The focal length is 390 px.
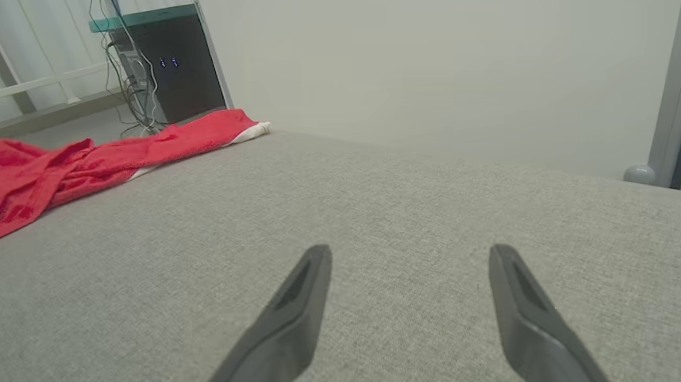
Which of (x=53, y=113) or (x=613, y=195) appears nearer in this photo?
(x=613, y=195)

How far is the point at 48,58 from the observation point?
2337 millimetres

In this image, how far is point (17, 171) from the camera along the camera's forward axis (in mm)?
398

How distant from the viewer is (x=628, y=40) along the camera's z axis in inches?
17.49

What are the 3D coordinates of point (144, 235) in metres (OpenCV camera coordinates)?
(-0.127, 0.030, 0.277)

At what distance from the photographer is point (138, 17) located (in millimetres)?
1799

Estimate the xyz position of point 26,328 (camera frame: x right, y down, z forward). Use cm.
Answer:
(-15.6, 6.9, 21.3)

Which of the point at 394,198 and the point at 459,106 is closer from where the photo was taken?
the point at 394,198

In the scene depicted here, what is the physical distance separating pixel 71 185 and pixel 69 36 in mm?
2538

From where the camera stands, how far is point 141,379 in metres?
0.162

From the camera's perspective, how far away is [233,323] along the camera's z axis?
178 mm

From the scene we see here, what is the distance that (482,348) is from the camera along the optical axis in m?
0.136

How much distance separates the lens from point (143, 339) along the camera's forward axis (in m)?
0.183

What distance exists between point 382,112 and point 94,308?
627mm

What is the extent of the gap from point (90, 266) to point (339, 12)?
2.043 feet

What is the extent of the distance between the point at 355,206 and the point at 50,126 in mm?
2667

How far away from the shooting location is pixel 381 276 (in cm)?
18.5

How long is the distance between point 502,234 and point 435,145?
1.727 feet

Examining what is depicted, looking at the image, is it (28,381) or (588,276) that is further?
(28,381)

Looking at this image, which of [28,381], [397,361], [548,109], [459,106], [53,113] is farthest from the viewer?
[53,113]

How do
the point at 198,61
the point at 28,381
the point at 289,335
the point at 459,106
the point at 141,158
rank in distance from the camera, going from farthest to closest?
the point at 198,61 → the point at 459,106 → the point at 141,158 → the point at 28,381 → the point at 289,335

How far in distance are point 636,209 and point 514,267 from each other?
0.582 ft

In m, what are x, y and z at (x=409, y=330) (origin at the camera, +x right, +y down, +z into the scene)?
(0.027, 0.056, 0.151)
